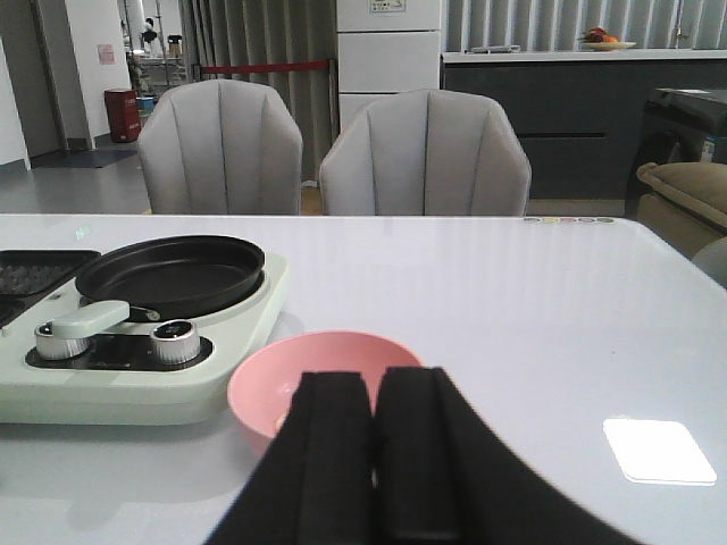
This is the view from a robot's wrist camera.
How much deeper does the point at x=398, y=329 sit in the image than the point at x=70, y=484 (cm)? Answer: 18
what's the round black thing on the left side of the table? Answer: it's a shallow black pan sitting on a pale green and black cooking appliance.
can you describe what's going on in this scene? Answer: a dark gripper reaches in from the bottom over a white table, right by a pink bowl. a pale cooking appliance with a black pan on it sits to the left, and there's a white square lying on the right. behind the table are two light grey chairs and a kitchen area with dark cabinets and a counter.
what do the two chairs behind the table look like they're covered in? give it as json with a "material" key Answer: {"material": "fabric"}
